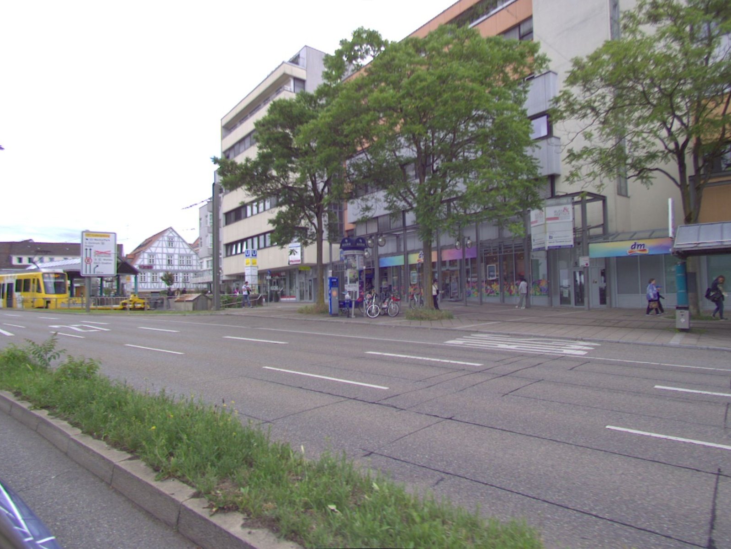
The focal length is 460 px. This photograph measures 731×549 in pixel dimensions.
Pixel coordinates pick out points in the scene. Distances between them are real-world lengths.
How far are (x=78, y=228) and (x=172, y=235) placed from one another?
45.3 m

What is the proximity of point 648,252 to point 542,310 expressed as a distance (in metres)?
5.36

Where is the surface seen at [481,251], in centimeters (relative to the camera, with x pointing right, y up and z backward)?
(707, 138, -2777)

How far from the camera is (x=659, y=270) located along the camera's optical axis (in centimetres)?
2288

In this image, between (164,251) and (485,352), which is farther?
(164,251)

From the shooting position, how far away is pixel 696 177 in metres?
19.9

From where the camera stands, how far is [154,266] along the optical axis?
72495mm

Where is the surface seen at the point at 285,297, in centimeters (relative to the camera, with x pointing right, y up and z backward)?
(-845, -234, -4845)

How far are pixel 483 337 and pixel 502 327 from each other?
226cm

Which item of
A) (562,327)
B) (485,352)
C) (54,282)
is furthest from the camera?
(54,282)

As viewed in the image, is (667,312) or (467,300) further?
(467,300)

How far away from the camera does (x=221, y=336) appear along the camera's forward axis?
1495 cm

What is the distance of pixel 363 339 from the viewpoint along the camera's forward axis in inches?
567

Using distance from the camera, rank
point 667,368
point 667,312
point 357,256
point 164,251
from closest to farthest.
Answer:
point 667,368
point 667,312
point 357,256
point 164,251

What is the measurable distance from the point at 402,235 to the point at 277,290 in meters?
19.7

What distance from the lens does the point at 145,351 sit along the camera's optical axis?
1107cm

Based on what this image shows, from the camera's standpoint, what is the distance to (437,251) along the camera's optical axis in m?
33.9

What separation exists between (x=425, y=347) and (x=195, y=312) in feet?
64.7

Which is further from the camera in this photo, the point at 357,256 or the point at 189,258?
the point at 189,258

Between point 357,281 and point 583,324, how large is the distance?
13.9 meters

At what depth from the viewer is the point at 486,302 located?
3036cm

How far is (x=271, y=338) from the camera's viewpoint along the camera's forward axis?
14.5m

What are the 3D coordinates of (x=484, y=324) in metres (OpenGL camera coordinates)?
(4.54, -1.85, -17.39)
